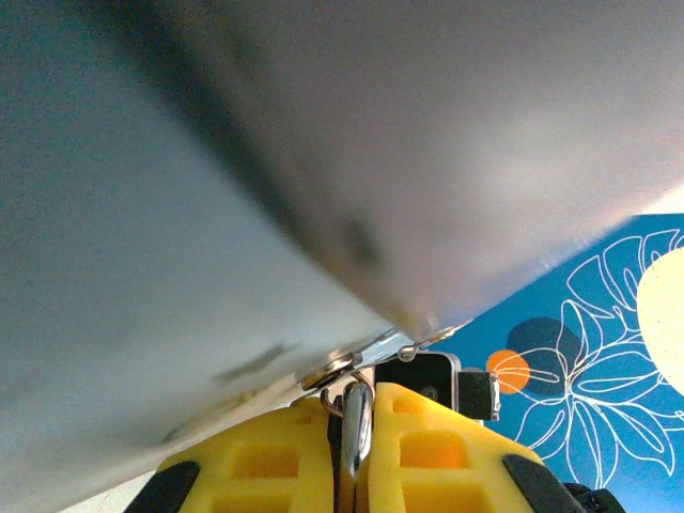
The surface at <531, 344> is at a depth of 24 inches.
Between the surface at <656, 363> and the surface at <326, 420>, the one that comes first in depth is the surface at <326, 420>.
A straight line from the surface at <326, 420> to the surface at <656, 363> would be 27 inches long.
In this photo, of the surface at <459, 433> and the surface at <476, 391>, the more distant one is the surface at <476, 391>.
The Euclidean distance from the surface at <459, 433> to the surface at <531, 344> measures 24 inches.
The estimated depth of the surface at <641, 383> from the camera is 23 inches.
